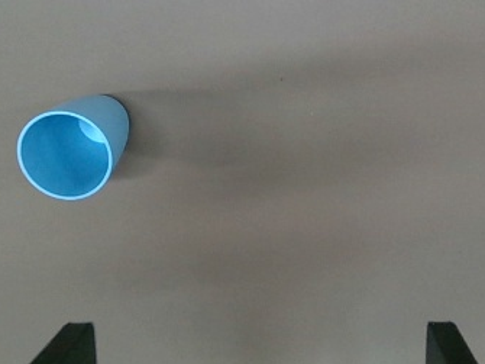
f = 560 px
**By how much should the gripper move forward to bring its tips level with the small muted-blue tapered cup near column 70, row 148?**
14.7 in

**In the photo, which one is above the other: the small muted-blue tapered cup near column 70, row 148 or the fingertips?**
the small muted-blue tapered cup near column 70, row 148

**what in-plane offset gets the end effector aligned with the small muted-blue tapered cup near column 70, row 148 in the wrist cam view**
8.2 in left, 0.2 in up

